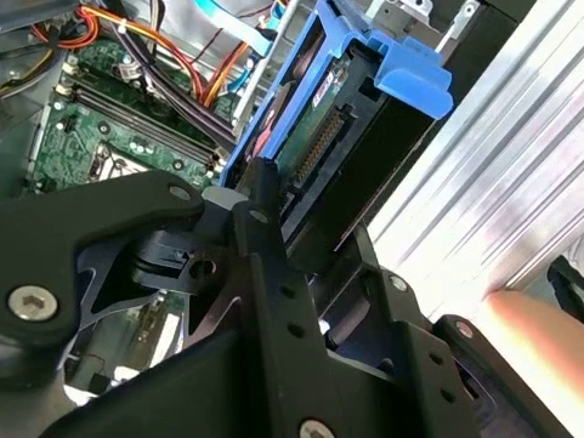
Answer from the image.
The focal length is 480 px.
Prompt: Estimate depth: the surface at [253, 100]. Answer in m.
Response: 0.304

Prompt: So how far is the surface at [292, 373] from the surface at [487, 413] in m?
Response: 0.055

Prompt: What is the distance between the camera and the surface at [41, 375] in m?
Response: 0.065

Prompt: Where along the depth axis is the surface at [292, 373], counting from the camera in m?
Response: 0.073

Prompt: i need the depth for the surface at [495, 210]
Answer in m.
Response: 0.490

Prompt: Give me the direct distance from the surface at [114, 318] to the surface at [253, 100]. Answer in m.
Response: 0.293

